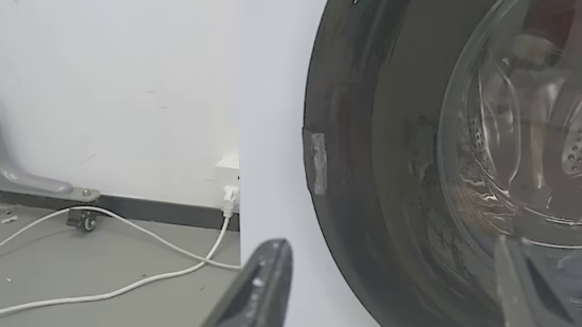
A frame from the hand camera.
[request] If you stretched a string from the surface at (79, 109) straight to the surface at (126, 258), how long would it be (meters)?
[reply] 0.321
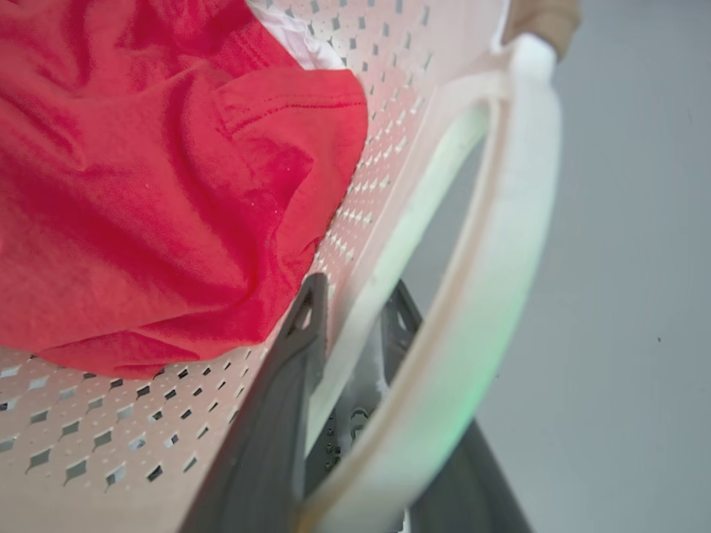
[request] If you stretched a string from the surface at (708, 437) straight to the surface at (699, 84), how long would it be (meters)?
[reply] 0.375
